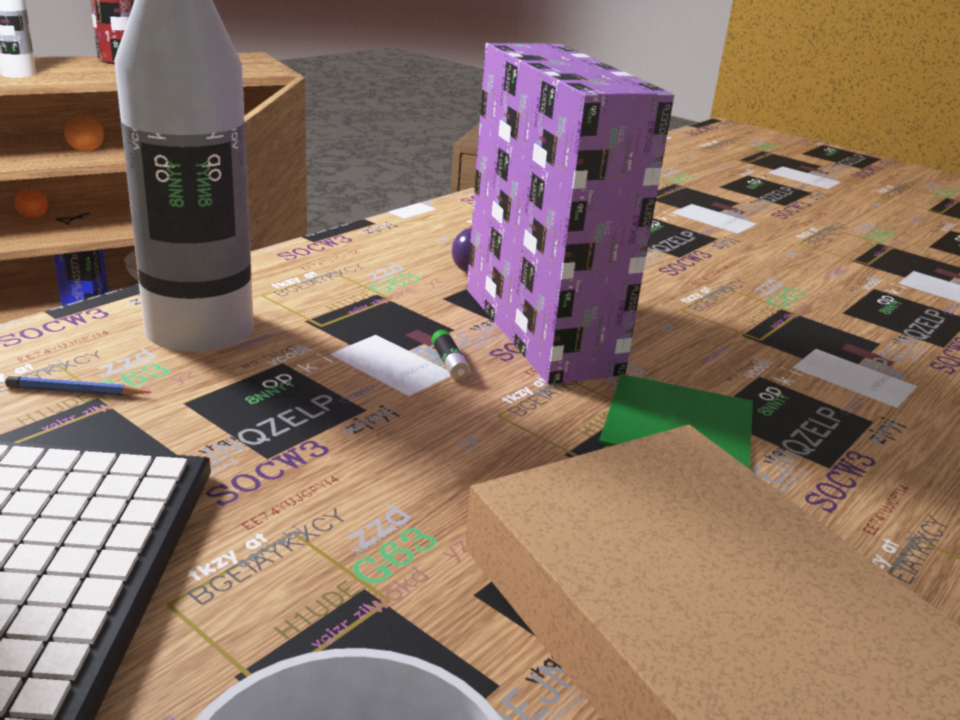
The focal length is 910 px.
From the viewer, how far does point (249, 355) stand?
0.630 metres

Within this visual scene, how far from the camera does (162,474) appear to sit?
477 mm

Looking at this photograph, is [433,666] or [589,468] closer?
[433,666]

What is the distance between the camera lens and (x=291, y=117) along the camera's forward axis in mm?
1795

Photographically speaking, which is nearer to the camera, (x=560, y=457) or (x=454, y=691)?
(x=454, y=691)

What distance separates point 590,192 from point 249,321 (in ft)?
0.854

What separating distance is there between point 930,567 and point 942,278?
18.33 inches

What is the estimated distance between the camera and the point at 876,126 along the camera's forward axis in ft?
4.099

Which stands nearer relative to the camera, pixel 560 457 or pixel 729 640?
pixel 729 640

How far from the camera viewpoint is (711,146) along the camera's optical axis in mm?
1233

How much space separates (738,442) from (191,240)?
0.372m

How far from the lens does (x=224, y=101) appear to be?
56.5 centimetres

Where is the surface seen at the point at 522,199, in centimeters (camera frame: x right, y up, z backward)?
(2.9, 11.1, -63.1)

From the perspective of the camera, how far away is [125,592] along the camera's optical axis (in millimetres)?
405

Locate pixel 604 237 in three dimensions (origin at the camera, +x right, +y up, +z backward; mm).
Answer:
(80, 78, -584)

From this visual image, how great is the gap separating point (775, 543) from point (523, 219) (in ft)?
0.969

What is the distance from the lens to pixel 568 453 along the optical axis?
55.4 centimetres
